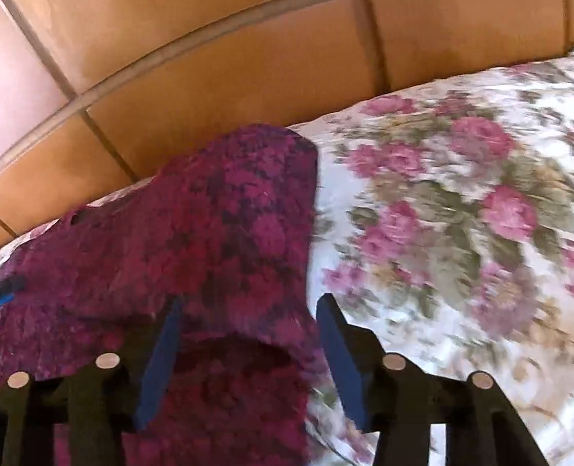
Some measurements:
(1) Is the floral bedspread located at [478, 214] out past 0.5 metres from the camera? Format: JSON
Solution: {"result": false}
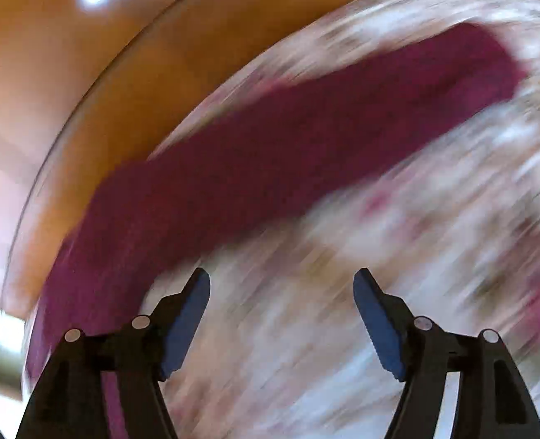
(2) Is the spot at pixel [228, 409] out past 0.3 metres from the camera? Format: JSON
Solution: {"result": false}
